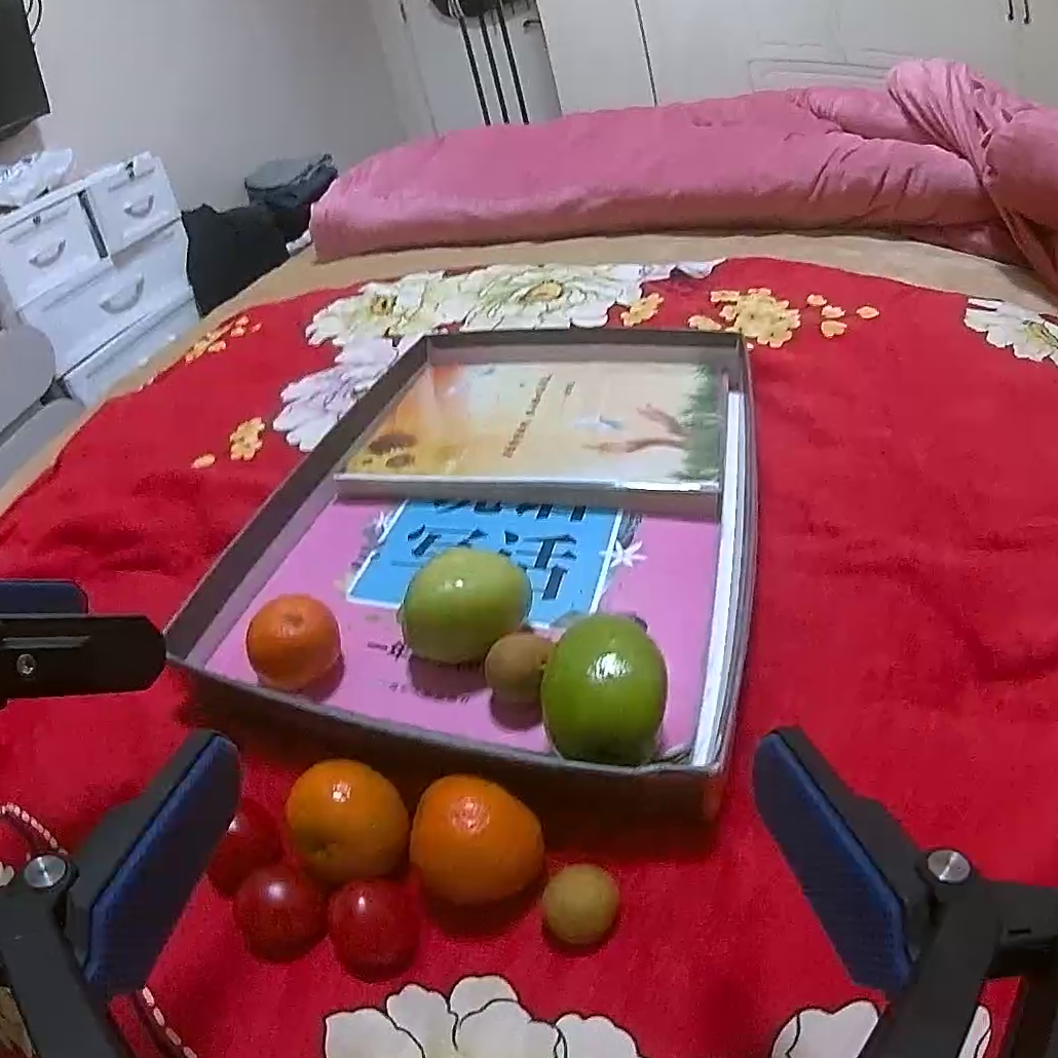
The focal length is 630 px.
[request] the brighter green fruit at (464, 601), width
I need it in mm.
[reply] I'd estimate 50 millimeters.
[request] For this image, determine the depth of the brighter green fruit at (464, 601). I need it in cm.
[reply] Its depth is about 22.5 centimeters.
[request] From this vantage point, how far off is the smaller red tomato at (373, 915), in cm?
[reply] Close to 16.7 centimeters.
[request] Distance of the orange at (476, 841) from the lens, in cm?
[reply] The depth is 16.6 centimeters.
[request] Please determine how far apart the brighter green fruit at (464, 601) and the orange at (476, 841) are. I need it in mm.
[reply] Estimated: 88 millimeters.
